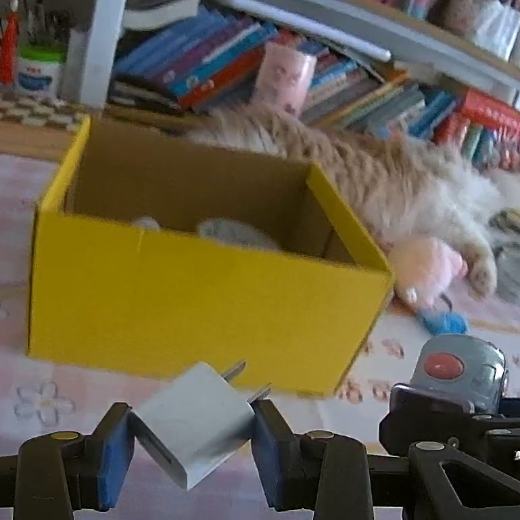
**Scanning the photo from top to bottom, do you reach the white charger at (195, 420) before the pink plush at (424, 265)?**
no

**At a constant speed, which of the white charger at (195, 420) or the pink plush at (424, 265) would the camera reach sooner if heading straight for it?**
the white charger

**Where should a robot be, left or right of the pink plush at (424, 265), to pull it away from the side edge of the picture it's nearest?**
left

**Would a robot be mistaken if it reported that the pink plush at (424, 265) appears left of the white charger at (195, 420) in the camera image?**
yes

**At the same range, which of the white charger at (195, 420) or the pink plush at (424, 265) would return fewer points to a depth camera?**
the white charger

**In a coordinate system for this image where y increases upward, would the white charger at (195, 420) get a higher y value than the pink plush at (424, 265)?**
no

